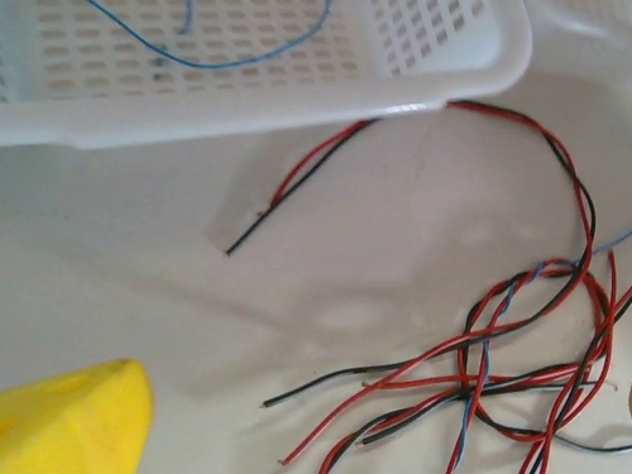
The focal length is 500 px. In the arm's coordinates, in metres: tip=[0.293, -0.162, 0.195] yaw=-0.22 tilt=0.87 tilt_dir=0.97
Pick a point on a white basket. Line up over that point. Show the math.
White basket: at (425, 29)
Where the gripper would land: (246, 379)
Error right in the picture ≈ 0.076 m
Error up in the picture ≈ 0.189 m
Picture right, in the arm's axes = (cos(yaw), sin(yaw)) = (cos(-0.22), sin(-0.22)) = (0.976, -0.218)
Picture up, in the arm's axes = (-sin(yaw), cos(yaw)) = (0.218, 0.976)
Move = error right * picture right + error up * picture up = 0.076 * (0.976, -0.218) + 0.189 * (0.218, 0.976) = (0.115, 0.168) m
New position = tip + move = (0.293, -0.162) + (0.115, 0.168) = (0.408, 0.006) m
Distance to move = sqrt(0.115^2 + 0.168^2) = 0.204 m
Lined up to begin with (within 0.02 m)? 0.204 >= 0.02, so no
